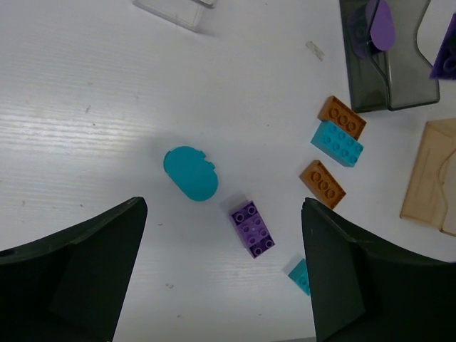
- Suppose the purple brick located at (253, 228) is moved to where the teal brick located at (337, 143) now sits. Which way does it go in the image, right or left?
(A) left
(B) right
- (B)
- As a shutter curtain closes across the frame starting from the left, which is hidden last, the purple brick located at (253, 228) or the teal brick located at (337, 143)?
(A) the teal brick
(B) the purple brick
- (A)
